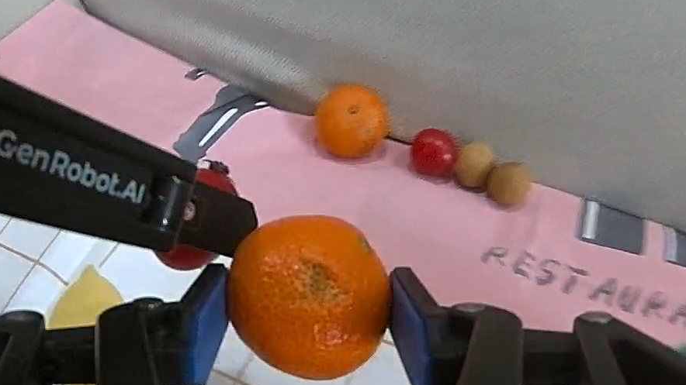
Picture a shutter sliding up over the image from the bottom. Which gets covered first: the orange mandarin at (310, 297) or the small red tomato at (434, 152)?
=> the orange mandarin
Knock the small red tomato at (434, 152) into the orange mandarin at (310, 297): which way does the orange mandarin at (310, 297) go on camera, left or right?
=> left
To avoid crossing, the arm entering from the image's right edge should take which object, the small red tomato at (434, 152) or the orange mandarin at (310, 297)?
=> the small red tomato
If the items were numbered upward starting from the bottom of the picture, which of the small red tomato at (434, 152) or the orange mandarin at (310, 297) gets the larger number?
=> the small red tomato
